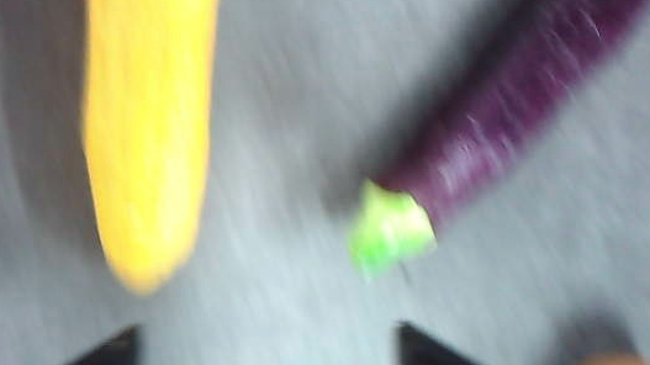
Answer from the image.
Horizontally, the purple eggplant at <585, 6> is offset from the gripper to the right.
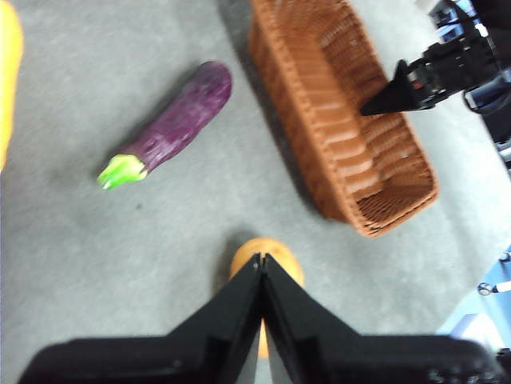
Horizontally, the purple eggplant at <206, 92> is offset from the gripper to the left.
